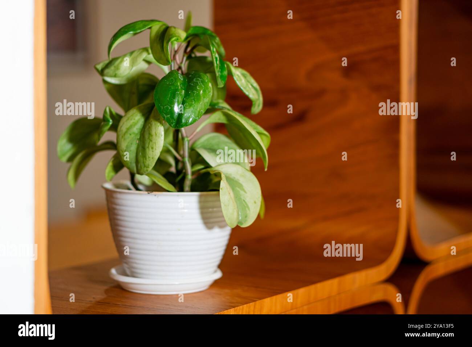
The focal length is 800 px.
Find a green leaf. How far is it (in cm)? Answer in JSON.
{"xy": [240, 132], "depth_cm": 92.3}
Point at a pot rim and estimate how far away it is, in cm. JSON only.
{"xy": [124, 181], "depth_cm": 97.1}
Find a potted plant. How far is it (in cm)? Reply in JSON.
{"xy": [167, 160], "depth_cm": 95.6}
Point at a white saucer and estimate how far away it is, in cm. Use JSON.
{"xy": [162, 284], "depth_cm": 88.7}
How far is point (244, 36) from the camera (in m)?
1.22
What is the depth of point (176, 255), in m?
0.88
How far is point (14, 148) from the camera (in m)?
0.69
